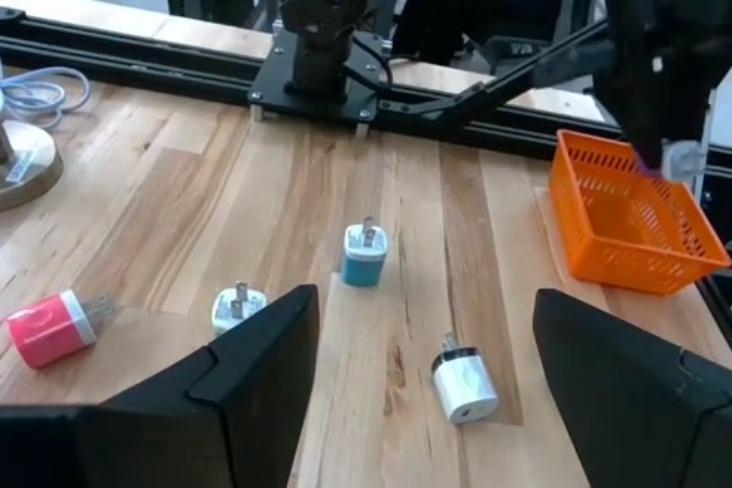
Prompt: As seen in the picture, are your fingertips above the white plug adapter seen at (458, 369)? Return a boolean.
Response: true

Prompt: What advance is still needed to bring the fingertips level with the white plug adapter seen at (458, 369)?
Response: 14.2 cm

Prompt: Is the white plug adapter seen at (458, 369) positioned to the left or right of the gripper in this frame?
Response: right

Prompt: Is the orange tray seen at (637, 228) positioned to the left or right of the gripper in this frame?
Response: right

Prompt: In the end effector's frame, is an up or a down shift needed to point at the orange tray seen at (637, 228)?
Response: down

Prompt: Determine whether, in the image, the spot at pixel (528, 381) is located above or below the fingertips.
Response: below

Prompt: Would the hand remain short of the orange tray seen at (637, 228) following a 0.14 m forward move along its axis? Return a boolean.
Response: true

